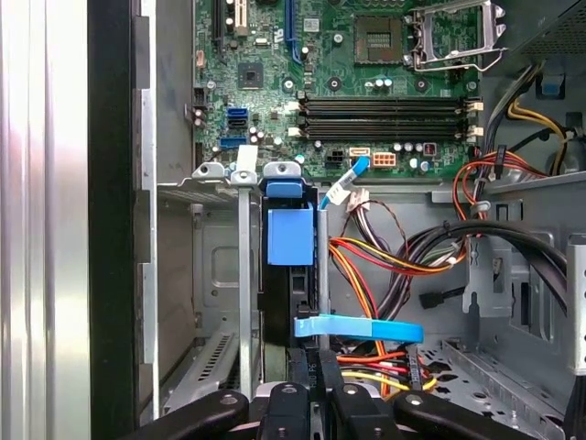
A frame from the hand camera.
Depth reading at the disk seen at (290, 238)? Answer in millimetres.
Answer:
168
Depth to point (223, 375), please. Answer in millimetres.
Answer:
220
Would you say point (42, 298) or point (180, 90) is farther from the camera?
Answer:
point (42, 298)
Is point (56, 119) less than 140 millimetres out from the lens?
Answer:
no
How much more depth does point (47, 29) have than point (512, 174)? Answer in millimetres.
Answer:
44
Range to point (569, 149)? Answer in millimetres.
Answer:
320
